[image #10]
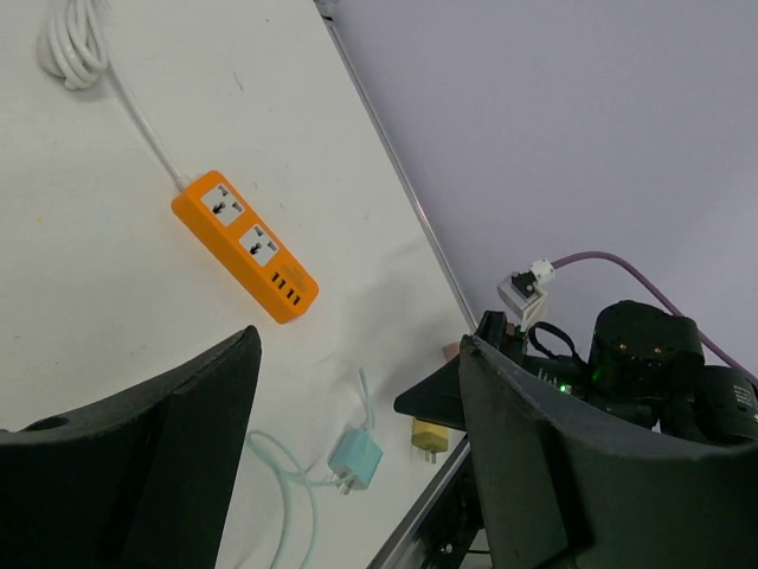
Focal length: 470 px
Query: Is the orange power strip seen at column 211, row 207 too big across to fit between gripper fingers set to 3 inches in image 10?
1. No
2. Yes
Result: 1
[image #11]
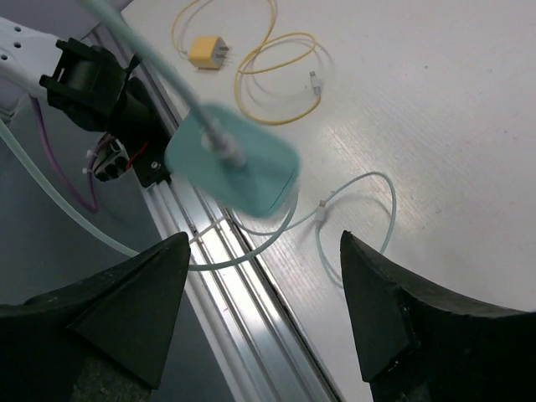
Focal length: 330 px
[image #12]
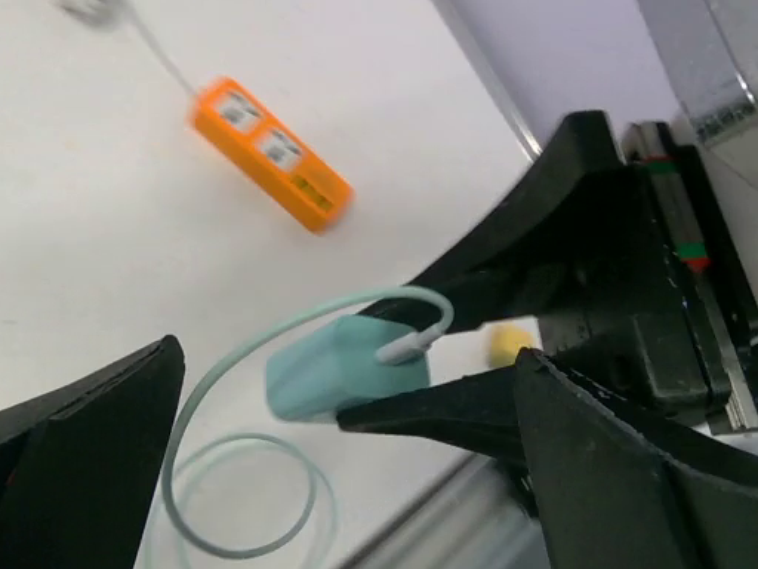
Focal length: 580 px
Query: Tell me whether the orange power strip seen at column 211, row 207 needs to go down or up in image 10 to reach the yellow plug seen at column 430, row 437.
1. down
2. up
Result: 1
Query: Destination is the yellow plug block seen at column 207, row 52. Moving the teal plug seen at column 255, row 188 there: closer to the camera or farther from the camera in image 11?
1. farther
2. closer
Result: 1
